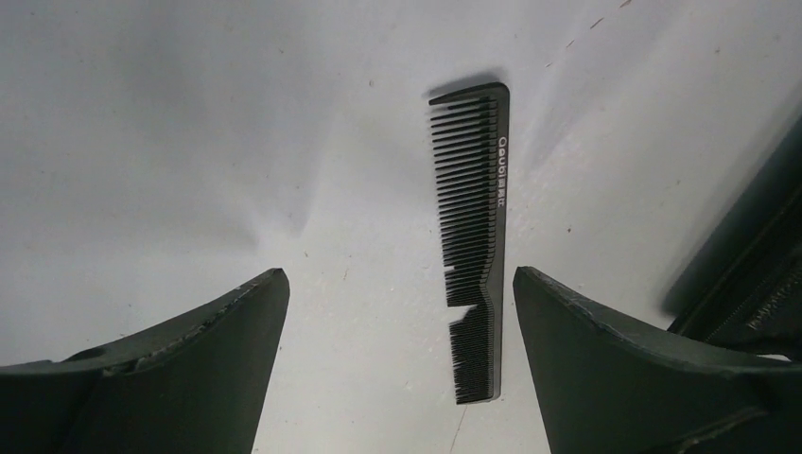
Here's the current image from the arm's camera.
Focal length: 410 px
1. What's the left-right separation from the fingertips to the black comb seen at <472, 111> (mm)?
right by 26 mm
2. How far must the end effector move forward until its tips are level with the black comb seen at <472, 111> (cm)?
4.4 cm
